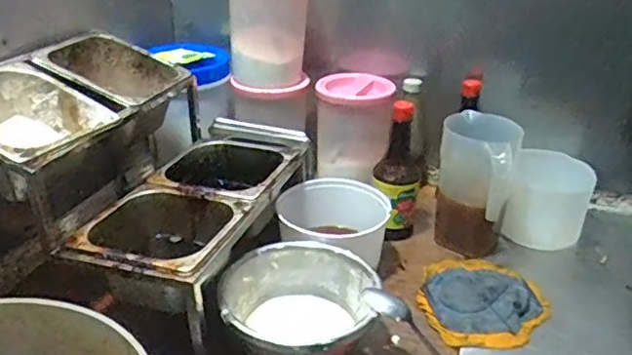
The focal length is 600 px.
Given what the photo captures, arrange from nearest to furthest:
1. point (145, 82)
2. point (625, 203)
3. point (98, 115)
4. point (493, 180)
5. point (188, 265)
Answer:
point (188, 265) < point (98, 115) < point (493, 180) < point (145, 82) < point (625, 203)

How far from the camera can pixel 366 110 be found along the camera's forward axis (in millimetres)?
1054

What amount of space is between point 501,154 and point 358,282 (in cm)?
28.0

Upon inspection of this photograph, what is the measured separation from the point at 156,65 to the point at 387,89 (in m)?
0.41

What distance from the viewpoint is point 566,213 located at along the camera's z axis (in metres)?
0.97

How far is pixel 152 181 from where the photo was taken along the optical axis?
2.746 feet

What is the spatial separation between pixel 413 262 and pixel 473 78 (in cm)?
42.9

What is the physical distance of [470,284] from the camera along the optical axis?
0.87 metres

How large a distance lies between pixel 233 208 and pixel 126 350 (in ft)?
0.80

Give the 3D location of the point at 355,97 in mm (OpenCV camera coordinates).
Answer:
(70, -143, 1058)

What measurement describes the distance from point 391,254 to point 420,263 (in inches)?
1.90

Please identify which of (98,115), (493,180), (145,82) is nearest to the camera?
(98,115)

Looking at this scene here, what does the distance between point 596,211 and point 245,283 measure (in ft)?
2.30

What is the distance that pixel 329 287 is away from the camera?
2.632 ft

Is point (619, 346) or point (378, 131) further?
point (378, 131)

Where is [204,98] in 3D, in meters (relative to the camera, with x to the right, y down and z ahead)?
(-0.205, -0.144, 1.094)

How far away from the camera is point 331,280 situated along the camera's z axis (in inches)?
31.53

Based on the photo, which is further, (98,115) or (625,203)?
(625,203)

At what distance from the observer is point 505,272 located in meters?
0.91

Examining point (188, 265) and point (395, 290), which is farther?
point (395, 290)

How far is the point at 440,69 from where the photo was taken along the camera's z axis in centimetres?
122.3

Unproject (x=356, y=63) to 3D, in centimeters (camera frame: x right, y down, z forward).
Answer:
(9.5, -26.8, 140.2)

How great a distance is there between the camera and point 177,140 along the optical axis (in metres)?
1.13
